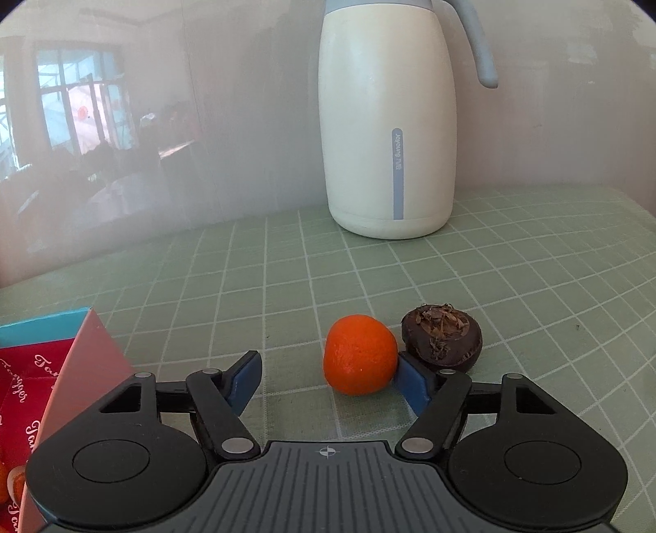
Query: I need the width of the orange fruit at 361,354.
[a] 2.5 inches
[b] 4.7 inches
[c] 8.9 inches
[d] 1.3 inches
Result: [d] 1.3 inches
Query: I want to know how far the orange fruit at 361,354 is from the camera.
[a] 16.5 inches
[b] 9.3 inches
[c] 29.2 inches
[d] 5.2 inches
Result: [d] 5.2 inches
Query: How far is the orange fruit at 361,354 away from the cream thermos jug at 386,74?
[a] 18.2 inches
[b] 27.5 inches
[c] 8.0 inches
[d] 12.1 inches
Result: [c] 8.0 inches
